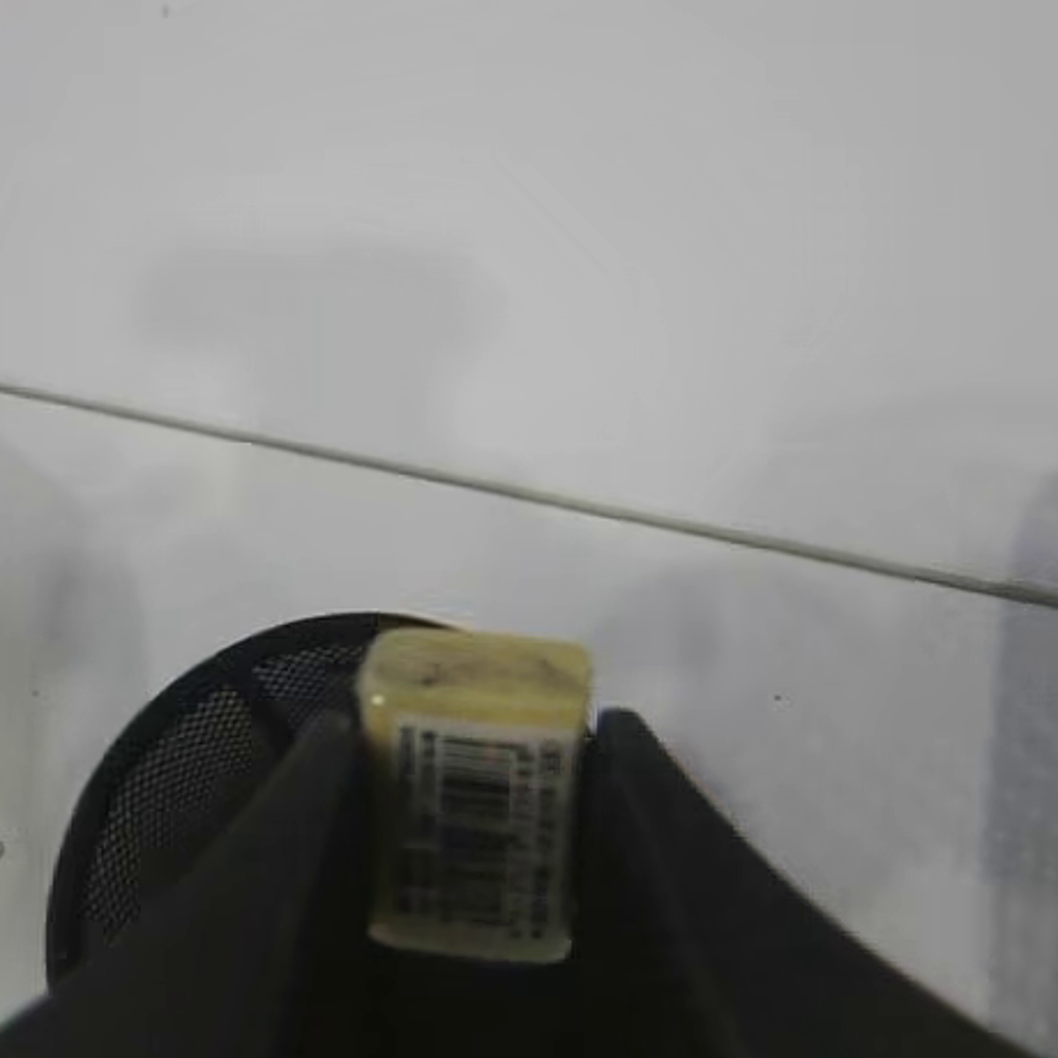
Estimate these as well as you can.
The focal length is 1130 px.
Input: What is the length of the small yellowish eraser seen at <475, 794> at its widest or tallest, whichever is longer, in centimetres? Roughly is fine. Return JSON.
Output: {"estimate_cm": 3}
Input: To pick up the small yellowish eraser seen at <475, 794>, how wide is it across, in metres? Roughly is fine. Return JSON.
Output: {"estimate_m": 0.02}
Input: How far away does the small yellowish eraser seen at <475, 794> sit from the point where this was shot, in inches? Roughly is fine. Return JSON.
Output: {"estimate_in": 4}
